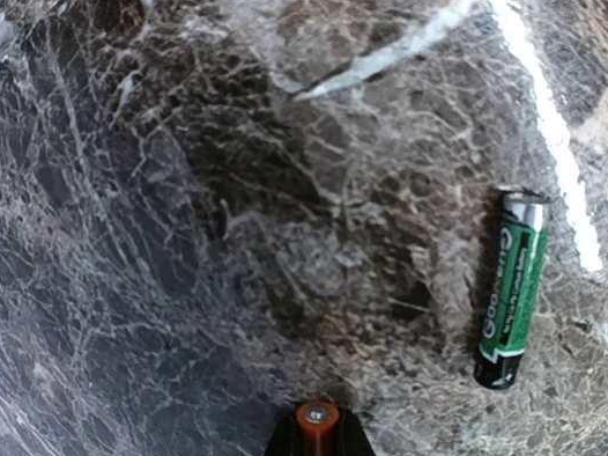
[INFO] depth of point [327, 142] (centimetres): 7.5
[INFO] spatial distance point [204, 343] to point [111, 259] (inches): 1.2
